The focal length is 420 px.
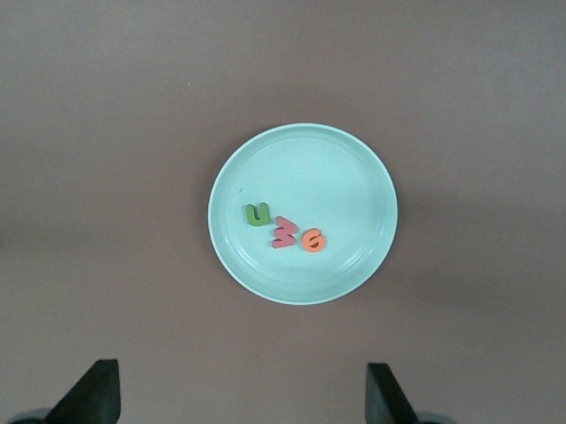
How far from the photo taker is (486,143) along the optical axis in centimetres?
45.0

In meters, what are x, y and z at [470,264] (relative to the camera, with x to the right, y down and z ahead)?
(0.215, 0.060, 0.485)

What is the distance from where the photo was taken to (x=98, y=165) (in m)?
0.453

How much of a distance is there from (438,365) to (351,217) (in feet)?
0.742

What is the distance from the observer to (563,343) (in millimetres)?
514

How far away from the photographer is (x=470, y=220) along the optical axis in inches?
18.57

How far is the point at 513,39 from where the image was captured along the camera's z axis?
0.423 metres

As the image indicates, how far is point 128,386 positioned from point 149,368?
0.133 feet

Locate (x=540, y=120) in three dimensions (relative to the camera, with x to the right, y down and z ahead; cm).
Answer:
(26.8, -9.5, 44.4)

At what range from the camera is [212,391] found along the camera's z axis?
0.530 meters

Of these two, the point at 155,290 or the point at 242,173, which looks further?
the point at 155,290

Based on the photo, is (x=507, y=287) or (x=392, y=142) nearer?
(x=392, y=142)

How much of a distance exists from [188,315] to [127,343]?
3.46 inches

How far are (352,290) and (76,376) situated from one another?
36.5 centimetres

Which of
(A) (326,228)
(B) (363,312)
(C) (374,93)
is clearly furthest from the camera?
(B) (363,312)

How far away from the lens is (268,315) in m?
0.502

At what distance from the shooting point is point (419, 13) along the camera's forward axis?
0.416 meters

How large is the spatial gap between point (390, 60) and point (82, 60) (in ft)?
1.025

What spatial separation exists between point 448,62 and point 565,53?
0.381 ft

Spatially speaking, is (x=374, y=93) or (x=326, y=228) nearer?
(x=374, y=93)

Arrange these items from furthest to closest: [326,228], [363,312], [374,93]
[363,312] > [326,228] > [374,93]

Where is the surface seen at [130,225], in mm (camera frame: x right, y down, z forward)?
(-172, 15, 471)

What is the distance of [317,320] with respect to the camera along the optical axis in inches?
19.82
